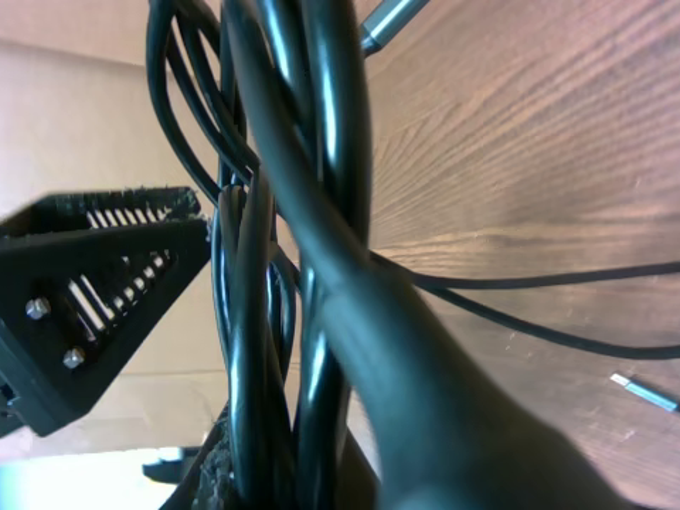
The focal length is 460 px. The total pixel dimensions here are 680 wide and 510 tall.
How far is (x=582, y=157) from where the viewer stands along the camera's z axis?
0.32 meters

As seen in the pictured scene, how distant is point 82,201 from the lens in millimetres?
219

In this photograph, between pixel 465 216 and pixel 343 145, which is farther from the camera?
pixel 465 216

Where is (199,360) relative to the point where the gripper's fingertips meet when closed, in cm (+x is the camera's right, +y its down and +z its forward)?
(-28.3, 18.4, 83.3)

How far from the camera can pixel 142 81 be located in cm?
90.8

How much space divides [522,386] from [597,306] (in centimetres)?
8.8

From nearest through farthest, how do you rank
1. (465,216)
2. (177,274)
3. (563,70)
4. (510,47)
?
(177,274), (563,70), (510,47), (465,216)

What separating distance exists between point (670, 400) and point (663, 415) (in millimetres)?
10

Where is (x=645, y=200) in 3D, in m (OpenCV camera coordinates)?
(0.175, -0.031, 0.280)

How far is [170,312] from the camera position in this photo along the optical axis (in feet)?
2.99

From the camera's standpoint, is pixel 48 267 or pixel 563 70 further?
pixel 563 70

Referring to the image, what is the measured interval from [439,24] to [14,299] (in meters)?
0.44

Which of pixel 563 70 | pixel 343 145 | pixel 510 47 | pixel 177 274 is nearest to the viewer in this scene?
pixel 343 145

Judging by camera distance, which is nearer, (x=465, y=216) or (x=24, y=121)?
(x=465, y=216)

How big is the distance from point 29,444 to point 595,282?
36.73 inches

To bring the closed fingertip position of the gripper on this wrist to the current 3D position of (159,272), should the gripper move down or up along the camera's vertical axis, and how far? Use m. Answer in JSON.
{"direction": "up", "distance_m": 0.028}

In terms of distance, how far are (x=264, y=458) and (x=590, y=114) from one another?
12.68 inches

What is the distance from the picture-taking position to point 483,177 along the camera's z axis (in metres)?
0.40

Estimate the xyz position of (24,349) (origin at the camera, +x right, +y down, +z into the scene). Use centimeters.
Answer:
(-10.0, 3.0, 13.7)

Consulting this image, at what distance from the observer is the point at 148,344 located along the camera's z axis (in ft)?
2.91

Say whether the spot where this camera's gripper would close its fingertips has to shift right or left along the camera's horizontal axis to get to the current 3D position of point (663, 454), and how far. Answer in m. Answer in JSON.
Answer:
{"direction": "right", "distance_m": 0.186}

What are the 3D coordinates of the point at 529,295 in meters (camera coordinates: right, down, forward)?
(0.138, 0.030, 0.352)

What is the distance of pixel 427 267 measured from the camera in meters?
0.46

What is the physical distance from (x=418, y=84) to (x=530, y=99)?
15.4cm

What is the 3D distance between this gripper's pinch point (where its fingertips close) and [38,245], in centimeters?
10.3

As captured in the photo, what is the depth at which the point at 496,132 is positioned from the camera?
38.3 centimetres

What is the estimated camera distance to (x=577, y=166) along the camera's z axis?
32.0cm
